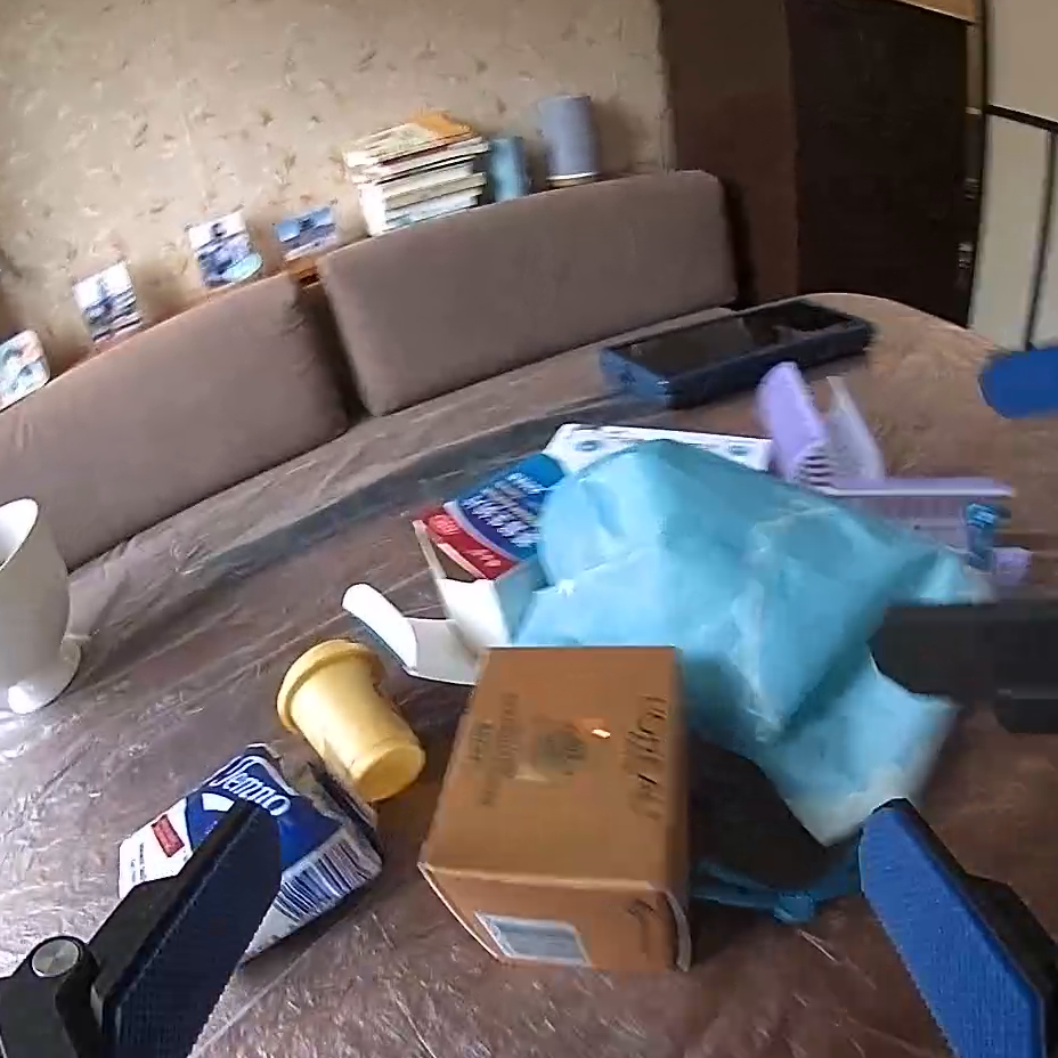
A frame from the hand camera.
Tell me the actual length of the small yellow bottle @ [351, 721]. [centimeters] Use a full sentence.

A ruler laid along the small yellow bottle @ [351, 721] would read about 4.9 centimeters.

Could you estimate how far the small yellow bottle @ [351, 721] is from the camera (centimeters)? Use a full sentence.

Relative to the camera, the small yellow bottle @ [351, 721] sits at a depth of 18.8 centimeters.

